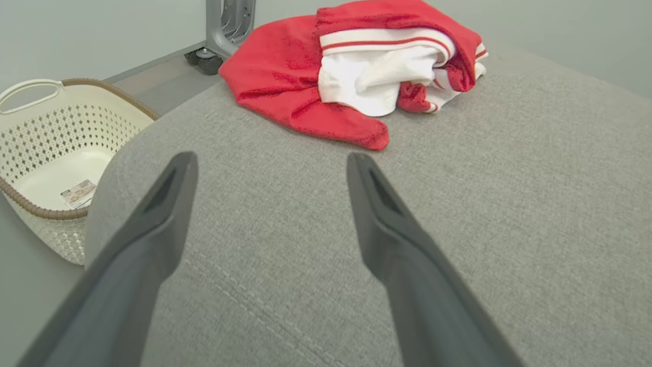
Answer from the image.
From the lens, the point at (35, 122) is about 22.0 in away.
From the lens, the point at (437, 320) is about 2.8 in away.
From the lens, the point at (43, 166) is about 23.6 in away.
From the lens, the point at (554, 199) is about 11.2 in away.
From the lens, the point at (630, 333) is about 9.0 in away.
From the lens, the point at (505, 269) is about 9.5 in away.
